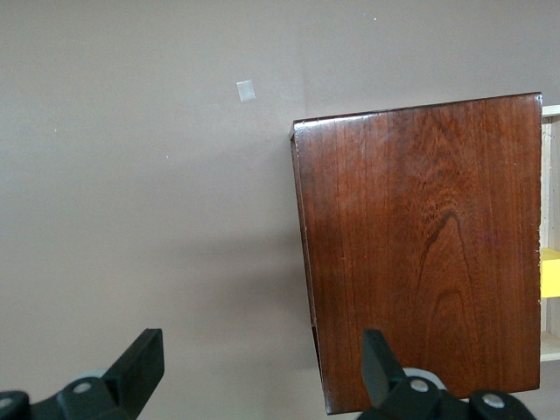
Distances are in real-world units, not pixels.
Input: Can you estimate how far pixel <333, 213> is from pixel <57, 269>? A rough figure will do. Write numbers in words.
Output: fifty-one centimetres
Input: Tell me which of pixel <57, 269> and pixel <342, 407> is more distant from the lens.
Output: pixel <57, 269>
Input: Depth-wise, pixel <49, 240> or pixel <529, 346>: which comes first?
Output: pixel <529, 346>
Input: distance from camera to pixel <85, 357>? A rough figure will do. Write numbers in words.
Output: sixty-one centimetres
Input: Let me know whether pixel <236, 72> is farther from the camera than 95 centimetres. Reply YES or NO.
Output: NO
